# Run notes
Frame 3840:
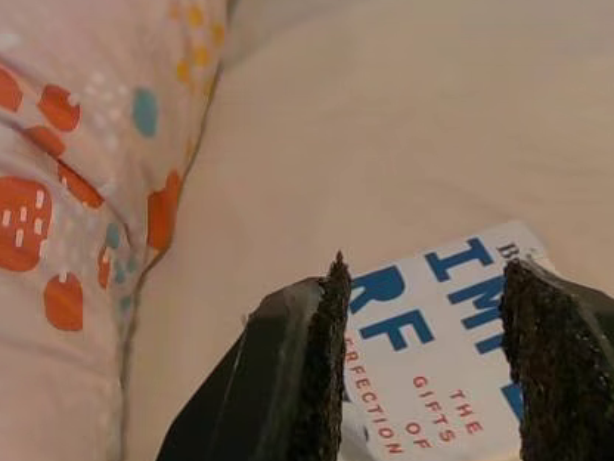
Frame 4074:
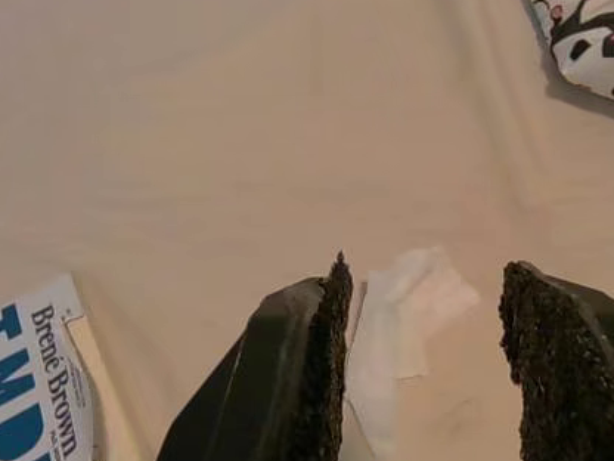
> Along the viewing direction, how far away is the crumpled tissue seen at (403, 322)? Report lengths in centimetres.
32.8 centimeters
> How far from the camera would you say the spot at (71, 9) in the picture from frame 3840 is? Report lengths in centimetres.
35.4 centimeters
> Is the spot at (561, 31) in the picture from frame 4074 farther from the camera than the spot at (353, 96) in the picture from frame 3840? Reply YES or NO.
NO
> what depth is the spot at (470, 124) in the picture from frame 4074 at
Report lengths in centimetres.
40.6 centimeters
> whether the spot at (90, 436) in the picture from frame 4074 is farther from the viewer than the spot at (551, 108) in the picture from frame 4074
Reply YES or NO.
NO
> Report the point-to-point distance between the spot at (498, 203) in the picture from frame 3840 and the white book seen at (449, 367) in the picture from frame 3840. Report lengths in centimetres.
13.7 centimeters
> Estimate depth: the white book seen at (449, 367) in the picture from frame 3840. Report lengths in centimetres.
33.3 centimeters
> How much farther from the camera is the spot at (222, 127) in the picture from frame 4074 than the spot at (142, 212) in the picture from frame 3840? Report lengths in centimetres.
7.0 centimeters
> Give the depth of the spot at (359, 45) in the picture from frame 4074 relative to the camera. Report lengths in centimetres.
46.1 centimeters
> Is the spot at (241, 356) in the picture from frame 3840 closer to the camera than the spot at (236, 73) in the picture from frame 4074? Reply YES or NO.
YES
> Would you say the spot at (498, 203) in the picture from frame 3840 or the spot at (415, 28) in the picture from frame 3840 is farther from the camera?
The spot at (415, 28) in the picture from frame 3840
